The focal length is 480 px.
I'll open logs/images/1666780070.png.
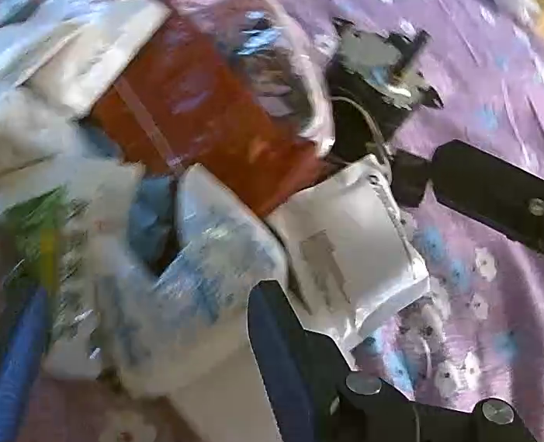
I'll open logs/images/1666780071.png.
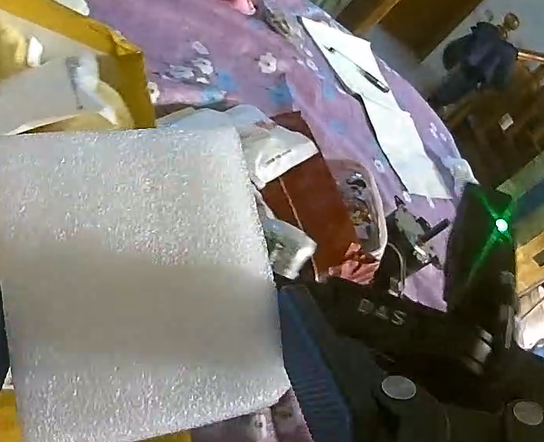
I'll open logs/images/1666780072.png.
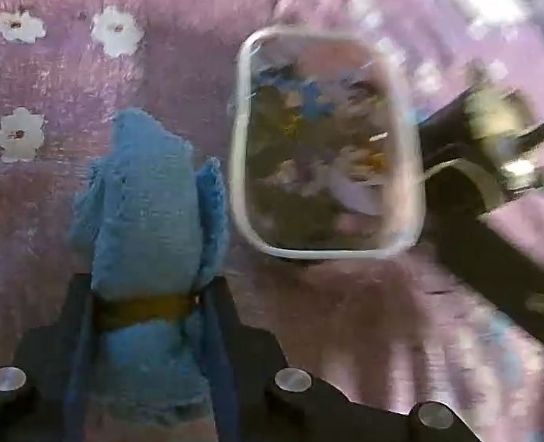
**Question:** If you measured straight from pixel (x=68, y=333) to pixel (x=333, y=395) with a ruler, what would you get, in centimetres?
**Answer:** Roughly 5.3 cm in a straight line.

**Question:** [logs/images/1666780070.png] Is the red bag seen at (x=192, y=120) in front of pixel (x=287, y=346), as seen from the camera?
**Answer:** Nope

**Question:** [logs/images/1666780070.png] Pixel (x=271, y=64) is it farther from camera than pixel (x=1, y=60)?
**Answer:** Yep

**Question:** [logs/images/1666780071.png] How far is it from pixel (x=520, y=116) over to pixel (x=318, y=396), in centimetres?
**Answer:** Roughly 403.4 cm in a straight line.

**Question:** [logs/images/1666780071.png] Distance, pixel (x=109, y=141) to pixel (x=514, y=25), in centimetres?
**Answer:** Just about 363.8 cm.

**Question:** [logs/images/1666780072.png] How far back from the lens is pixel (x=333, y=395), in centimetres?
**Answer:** Estimated at 8.1 cm.

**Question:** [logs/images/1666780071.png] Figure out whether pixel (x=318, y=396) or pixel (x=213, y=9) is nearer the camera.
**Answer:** Going with pixel (x=318, y=396).

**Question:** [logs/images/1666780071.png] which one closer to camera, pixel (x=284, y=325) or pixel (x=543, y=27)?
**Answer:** It's pixel (x=284, y=325).

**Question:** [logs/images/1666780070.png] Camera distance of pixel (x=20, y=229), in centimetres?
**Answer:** The camera is 15.3 cm from pixel (x=20, y=229).

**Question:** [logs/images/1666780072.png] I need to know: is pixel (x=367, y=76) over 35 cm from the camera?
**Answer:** Nope

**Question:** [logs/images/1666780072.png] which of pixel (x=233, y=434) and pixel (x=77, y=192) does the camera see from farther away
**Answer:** That would be pixel (x=77, y=192).

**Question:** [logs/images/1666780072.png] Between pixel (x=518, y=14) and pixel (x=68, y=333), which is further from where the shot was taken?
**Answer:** Pixel (x=518, y=14) is deeper.

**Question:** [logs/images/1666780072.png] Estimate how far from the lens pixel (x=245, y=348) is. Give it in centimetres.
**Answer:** Roughly 9.3 cm from the viewpoint.

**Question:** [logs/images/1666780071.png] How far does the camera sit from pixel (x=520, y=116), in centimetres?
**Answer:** Estimated at 346.8 cm.

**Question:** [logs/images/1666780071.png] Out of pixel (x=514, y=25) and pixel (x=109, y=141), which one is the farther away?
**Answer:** It would be pixel (x=514, y=25).

